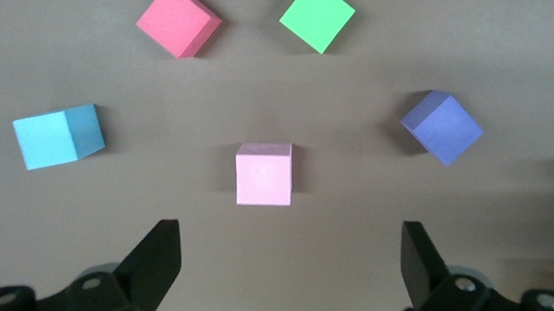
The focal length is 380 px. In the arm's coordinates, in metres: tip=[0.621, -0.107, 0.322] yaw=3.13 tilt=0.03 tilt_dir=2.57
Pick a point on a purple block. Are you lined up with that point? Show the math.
Purple block: at (439, 122)
Spot straight below the gripper: (300, 122)
Error right in the picture ≈ 0.161 m
Error up in the picture ≈ 0.005 m
Picture right, in the arm's axes = (cos(yaw), sin(yaw)) = (cos(3.13), sin(3.13)) = (-1.000, 0.012)
Picture up, in the arm's axes = (-sin(yaw), cos(yaw)) = (-0.012, -1.000)
Move = error right × picture right + error up × picture up = 0.161 × (-1.000, 0.012) + 0.005 × (-0.012, -1.000) = (-0.161, -0.003) m
New position = tip + move = (0.621, -0.107) + (-0.161, -0.003) = (0.460, -0.110) m
Distance to move = √((-0.161)² + (-0.003)²) = 0.161 m
Lined up (within 0.02 m)? 0.161 ≥ 0.02, so no
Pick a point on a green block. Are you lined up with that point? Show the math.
Green block: at (318, 13)
Spot straight below the gripper: (300, 122)
Error right in the picture ≈ 0.023 m
Error up in the picture ≈ 0.130 m
Picture right, in the arm's axes = (cos(yaw), sin(yaw)) = (cos(3.13), sin(3.13)) = (-1.000, 0.012)
Picture up, in the arm's axes = (-sin(yaw), cos(yaw)) = (-0.012, -1.000)
Move = error right × picture right + error up × picture up = 0.023 × (-1.000, 0.012) + 0.130 × (-0.012, -1.000) = (-0.025, -0.130) m
New position = tip + move = (0.621, -0.107) + (-0.025, -0.130) = (0.596, -0.237) m
Distance to move = √((-0.025)² + (-0.130)²) = 0.132 m
Lined up (within 0.02 m)? 0.132 ≥ 0.02, so no
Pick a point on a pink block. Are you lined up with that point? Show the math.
Pink block: at (176, 18)
Spot straight below the gripper: (300, 122)
Error right in the picture ≈ -0.131 m
Error up in the picture ≈ 0.128 m
Picture right, in the arm's axes = (cos(yaw), sin(yaw)) = (cos(3.13), sin(3.13)) = (-1.000, 0.012)
Picture up, in the arm's axes = (-sin(yaw), cos(yaw)) = (-0.012, -1.000)
Move = error right × picture right + error up × picture up = -0.131 × (-1.000, 0.012) + 0.128 × (-0.012, -1.000) = (0.129, -0.130) m
New position = tip + move = (0.621, -0.107) + (0.129, -0.130) = (0.750, -0.237) m
Distance to move = √(0.129² + (-0.130)²) = 0.183 m
Lined up (within 0.02 m)? 0.183 ≥ 0.02, so no
